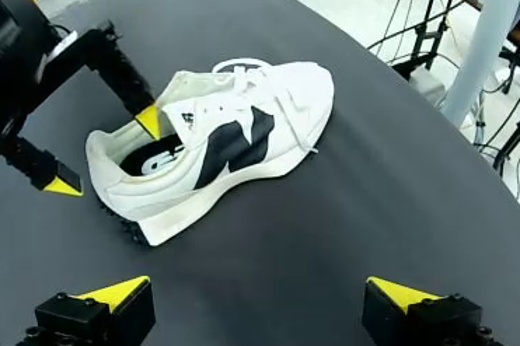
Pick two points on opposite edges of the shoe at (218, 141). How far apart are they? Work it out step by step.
True span ≈ 12.6 cm
Edge pixels: (179, 71), (241, 183)
Span in the image = sqrt((241 - 179)^2 + (183 - 71)^2) = 128 px
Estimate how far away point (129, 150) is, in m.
0.27
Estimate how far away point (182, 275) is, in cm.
26.5
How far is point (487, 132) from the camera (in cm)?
127.6
